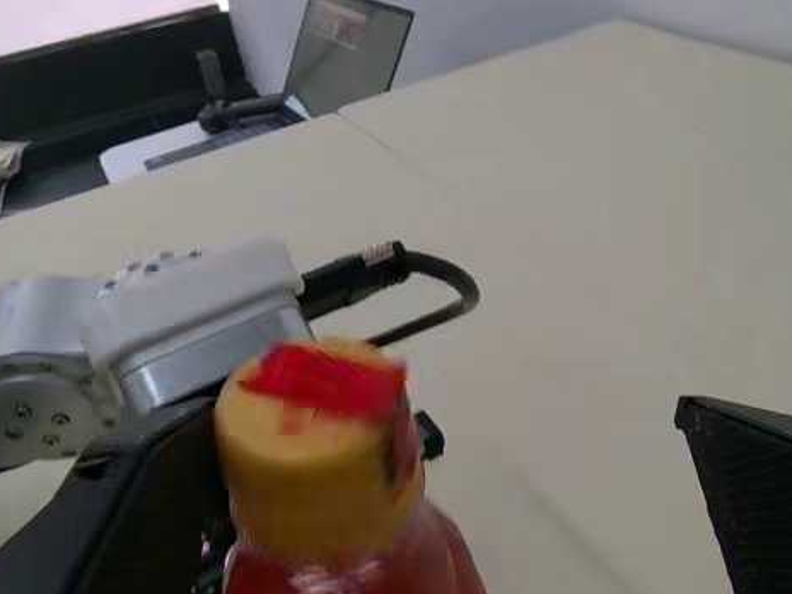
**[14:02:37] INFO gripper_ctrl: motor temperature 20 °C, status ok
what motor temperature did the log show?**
the log showed a motor temperature of 20 °C.

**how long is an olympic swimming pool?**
50 metres

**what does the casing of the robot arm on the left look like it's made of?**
white plastic and silvery metal

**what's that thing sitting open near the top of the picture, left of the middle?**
a laptop

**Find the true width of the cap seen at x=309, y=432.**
28 millimeters.

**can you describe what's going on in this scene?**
a white and silver robot arm with a black cable plugged into it is over a pale tabletop. right up close to the camera there's a red bottle-like object with a yellowish-orange top and a red patch on it. an open laptop sits further back, with something dark behind it.

